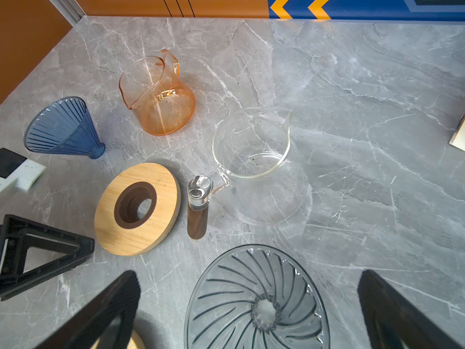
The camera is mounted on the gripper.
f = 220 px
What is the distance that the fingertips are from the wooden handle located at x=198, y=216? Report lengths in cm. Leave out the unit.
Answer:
13.6
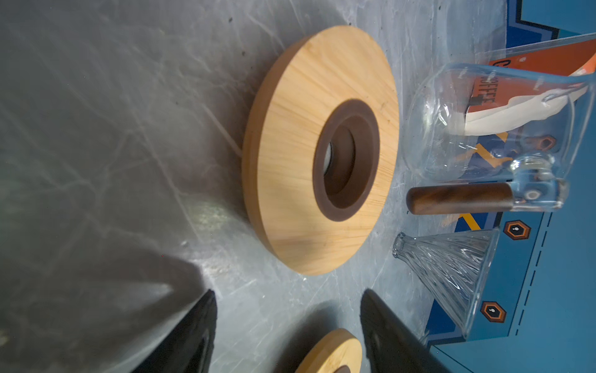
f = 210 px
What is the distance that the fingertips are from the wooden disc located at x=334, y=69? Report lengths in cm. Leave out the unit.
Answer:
10.0
